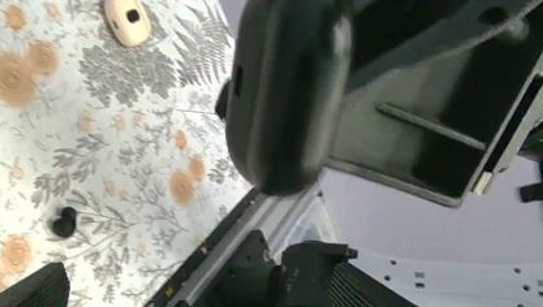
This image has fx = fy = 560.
The point at <382, 27> appears at a camera distance of 22.8 cm.
The distance from the camera to the point at <74, 40> is 51.0 cm.
The depth of the point at <473, 33> is 18.7 cm.
Comparing the point at <289, 226> and the point at <522, 21>, the smaller distance from the camera belongs to the point at <522, 21>.
Of the pair the point at <150, 290> and the point at <401, 112>, the one farther out is the point at <150, 290>.
